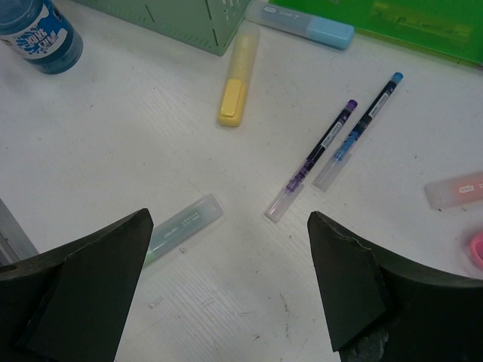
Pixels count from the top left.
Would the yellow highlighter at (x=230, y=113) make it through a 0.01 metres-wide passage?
no
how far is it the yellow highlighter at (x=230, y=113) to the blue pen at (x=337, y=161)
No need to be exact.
0.11 metres
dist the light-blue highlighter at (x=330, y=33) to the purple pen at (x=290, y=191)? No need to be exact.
0.17 metres
